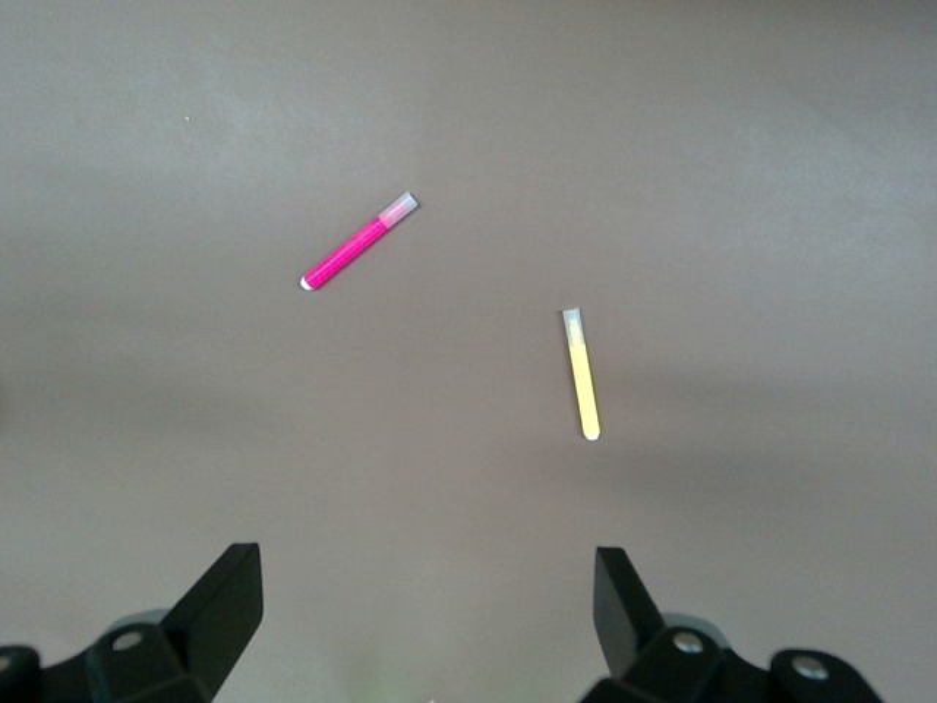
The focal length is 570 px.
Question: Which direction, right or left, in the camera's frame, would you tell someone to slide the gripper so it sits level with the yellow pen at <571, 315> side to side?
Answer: right

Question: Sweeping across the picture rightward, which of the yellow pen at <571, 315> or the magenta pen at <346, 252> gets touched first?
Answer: the magenta pen

